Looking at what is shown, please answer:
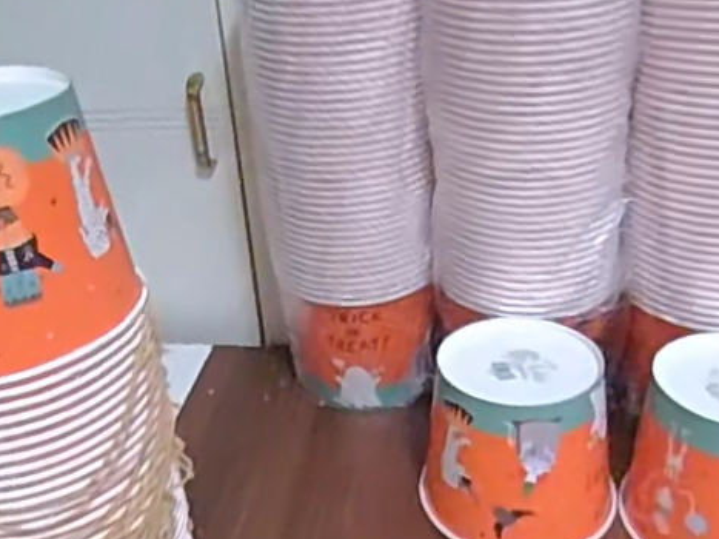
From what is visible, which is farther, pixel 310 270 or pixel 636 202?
pixel 310 270

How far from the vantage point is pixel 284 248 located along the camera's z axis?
815 millimetres

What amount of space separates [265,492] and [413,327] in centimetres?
20.9

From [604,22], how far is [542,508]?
0.377 metres

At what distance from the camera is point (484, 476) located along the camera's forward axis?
68.1cm

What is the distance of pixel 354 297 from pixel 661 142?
0.306 m

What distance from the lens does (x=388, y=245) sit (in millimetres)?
806

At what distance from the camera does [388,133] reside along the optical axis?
75.6cm

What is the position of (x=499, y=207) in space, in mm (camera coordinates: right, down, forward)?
(120, -54, 746)

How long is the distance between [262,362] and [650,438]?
45.2cm

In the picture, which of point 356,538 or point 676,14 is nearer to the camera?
point 676,14

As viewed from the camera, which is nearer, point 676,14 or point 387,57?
point 676,14

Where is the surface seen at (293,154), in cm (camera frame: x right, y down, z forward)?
(-5.9, -10.1, 76.4)

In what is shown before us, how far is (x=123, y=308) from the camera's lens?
514 millimetres

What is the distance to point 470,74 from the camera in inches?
27.41

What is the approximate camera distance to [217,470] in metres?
0.816

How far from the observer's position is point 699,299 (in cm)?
71.3

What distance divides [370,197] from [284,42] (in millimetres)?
158

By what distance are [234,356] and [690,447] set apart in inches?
20.95

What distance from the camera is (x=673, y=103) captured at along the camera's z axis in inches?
26.75

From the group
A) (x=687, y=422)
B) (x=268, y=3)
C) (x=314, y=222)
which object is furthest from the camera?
(x=314, y=222)

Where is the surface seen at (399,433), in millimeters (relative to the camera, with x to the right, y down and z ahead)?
(39, 160, 853)

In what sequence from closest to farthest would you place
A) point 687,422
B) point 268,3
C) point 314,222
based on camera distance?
1. point 687,422
2. point 268,3
3. point 314,222
